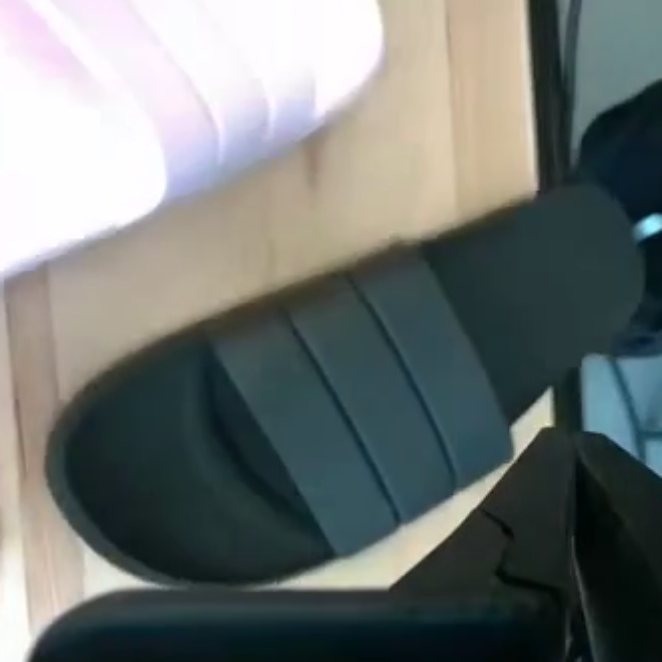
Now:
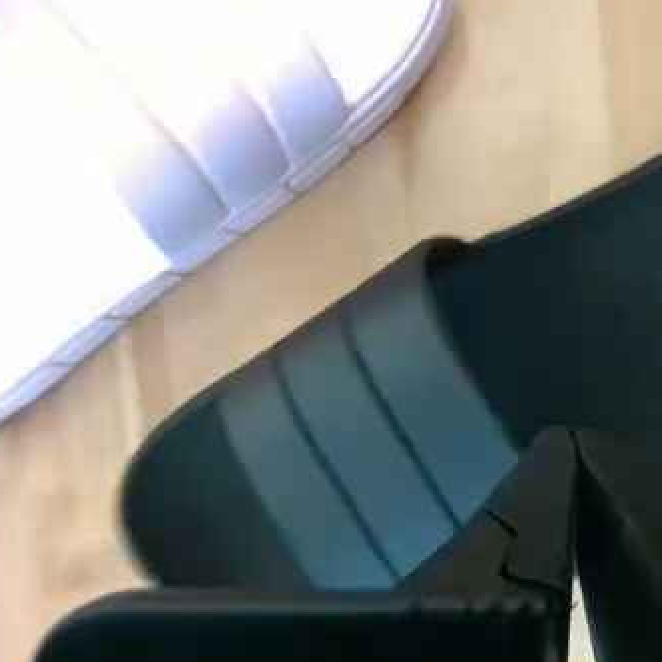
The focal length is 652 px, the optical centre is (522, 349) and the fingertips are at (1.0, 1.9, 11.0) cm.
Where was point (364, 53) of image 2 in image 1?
[327, 90]
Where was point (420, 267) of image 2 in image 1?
[419, 252]
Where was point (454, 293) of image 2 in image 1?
[443, 273]
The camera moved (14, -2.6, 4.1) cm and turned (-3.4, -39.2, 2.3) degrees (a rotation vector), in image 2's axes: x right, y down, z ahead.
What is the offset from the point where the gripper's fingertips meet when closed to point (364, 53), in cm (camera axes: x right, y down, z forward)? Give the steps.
Match in image 1: (327, 90)
Lens distortion: small
With the camera's turn undone = (327, 90) rotated by (3.4, 39.2, -2.3) degrees = (781, 33)
Shift in x = 781 - 364 = 417 px
Pixels from centre = 781 - 522 = 259 px
Depth = (focal length * move right - pixels from centre * move ahead) / shift = (652 * 14 - 259 * 4.1) / 417 = (9128 - 1061.9) / 417 = 8066.1 / 417 = 19.3 cm
Right of the camera = (x - centre x) * depth / focal length = (364 - 522) * 19.3 / 652 = -4.7 cm
Down from the camera = (y - centre y) * depth / focal length = (53 - 349) * 19.3 / 652 = -8.8 cm
Offset = (right, down, depth) - fingertips = (-4.7, -8.8, 19.3) - (1.0, 1.9, 11.0) = (-5.7, -10.7, 8.3) cm
If I closed now, would that point be between the fingertips? no
